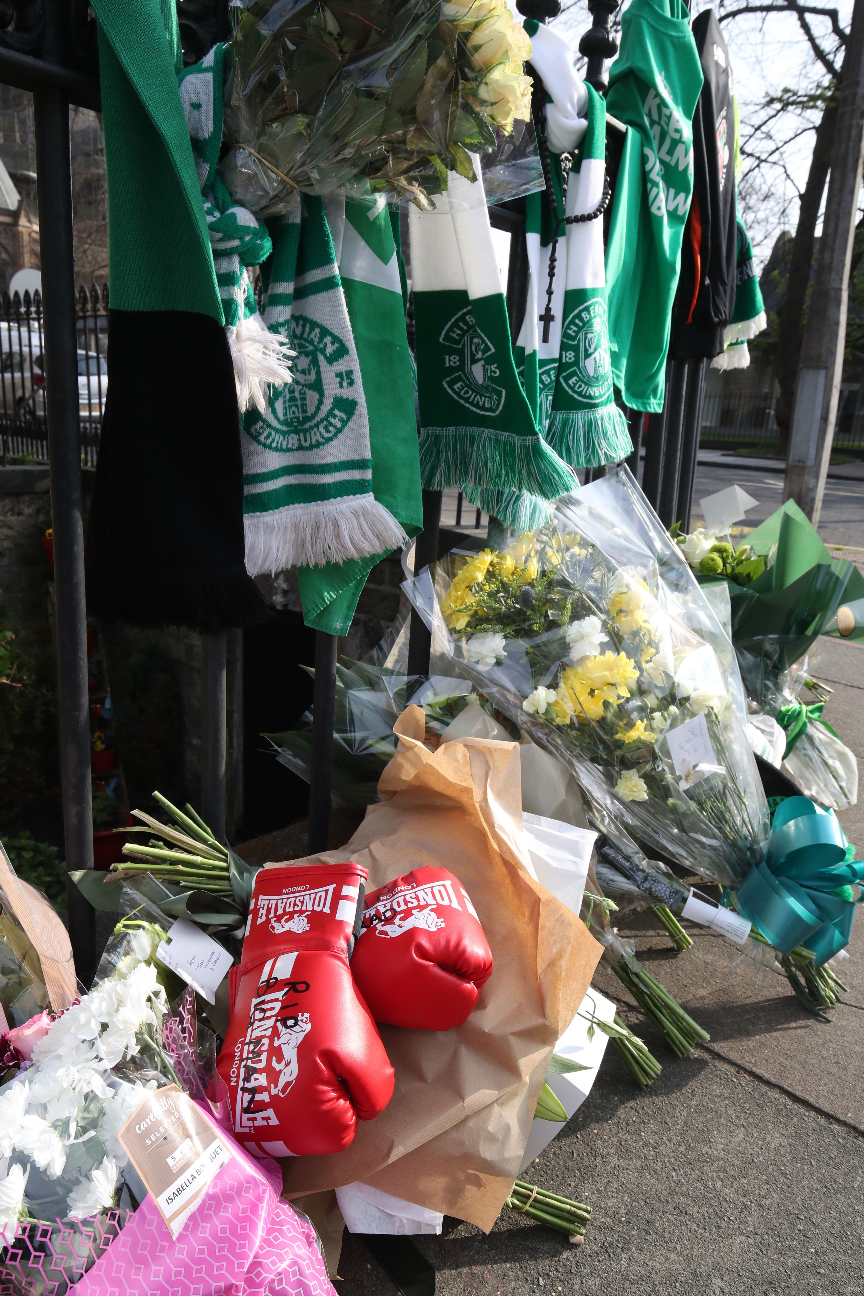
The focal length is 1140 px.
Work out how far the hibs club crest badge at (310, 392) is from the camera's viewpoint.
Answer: 1.21 m
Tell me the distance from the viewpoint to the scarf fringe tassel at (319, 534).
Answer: 1.21 m
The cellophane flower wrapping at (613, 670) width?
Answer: 0.29 m
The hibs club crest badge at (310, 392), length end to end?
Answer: 0.14 m
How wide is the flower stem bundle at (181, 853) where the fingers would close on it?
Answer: 0.08 m
